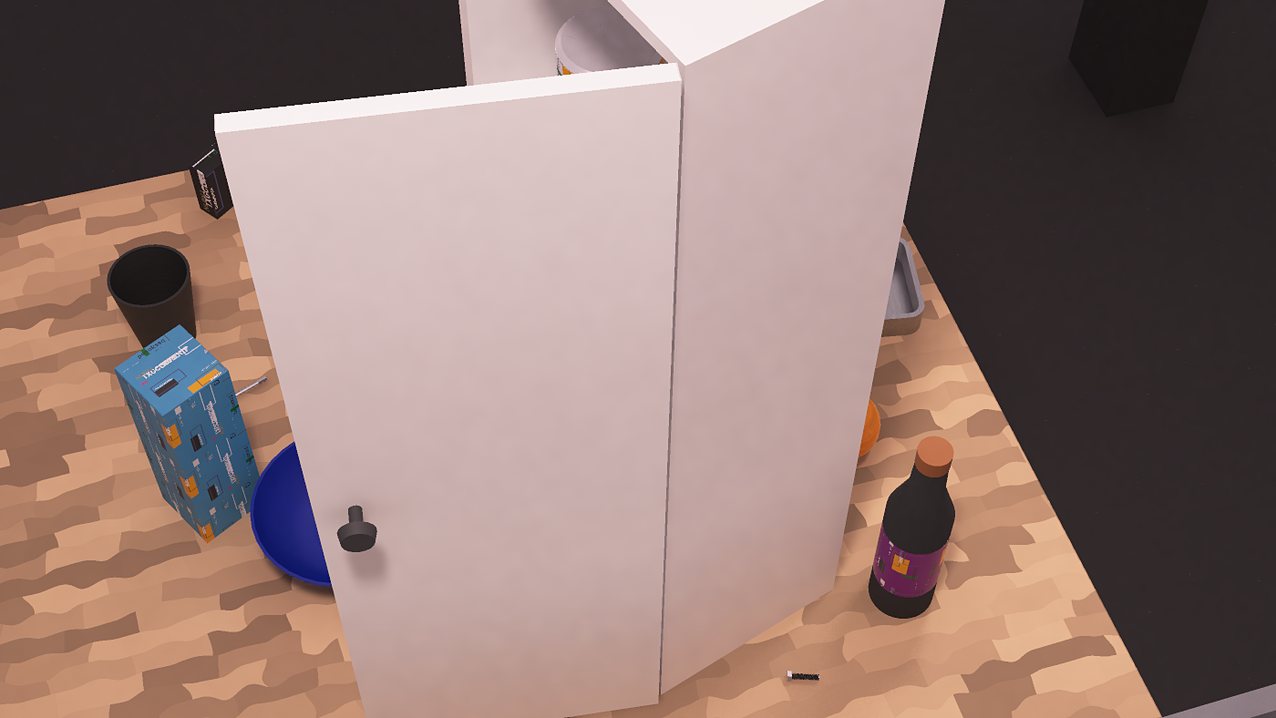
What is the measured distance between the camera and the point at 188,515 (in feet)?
5.506

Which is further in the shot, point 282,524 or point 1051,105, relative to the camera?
point 1051,105

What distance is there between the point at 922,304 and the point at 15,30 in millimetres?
2167

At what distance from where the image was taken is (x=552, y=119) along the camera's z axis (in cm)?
98.7

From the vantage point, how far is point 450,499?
50.10 inches

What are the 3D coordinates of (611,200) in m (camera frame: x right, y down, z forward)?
(-0.016, -0.093, 1.048)

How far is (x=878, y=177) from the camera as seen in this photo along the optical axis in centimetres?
118.9

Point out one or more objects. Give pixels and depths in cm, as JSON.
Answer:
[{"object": "cup", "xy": [152, 285], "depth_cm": 181.5}, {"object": "box", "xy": [191, 431], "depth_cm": 156.5}]

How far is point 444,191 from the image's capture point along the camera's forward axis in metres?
1.018

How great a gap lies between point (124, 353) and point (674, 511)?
729 millimetres

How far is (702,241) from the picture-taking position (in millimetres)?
1118

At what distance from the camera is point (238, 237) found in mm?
1916

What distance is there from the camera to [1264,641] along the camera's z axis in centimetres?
259.4

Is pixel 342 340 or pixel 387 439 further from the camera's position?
pixel 387 439

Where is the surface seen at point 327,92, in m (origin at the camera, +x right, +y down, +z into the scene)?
(-0.562, -0.483, 3.249)

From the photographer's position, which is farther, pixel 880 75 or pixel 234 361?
pixel 234 361

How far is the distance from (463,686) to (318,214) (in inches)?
23.77

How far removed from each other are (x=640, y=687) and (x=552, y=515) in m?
0.307
